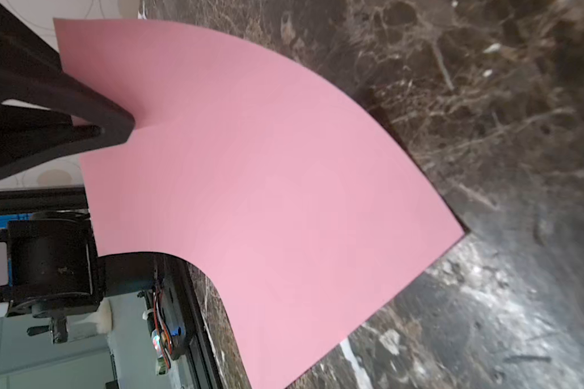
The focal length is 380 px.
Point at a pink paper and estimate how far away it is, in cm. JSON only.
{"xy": [256, 180], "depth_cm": 20.1}
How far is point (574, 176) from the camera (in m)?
0.10
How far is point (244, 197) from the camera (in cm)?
20.8
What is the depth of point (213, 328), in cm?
31.6
